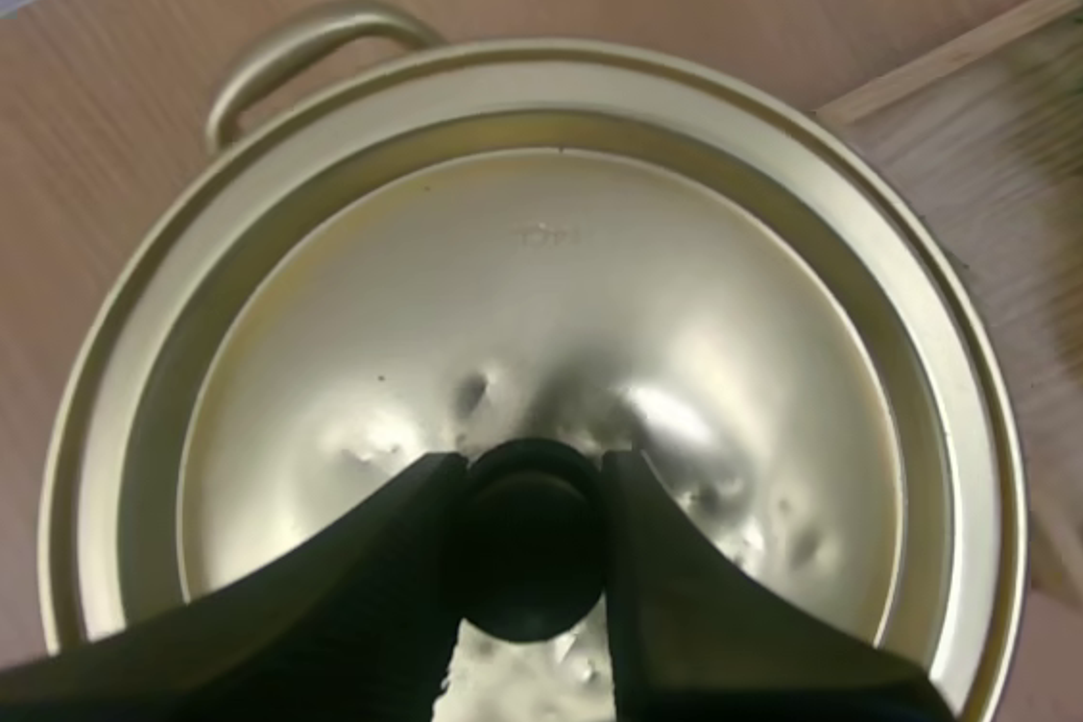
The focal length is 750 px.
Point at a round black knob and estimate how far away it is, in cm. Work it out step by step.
Location: (529, 536)
Opposite edges: (527, 440), (527, 642)
Size in the image = 642 - 440 = 202 px
Actual size ≈ 3.0 cm
Depth = focal length × actual size / size in the image = 750 × 3.0 / 202 = 11.1 cm
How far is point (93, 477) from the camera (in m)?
0.14
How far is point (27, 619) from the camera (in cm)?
21.8
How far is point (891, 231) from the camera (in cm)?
14.4
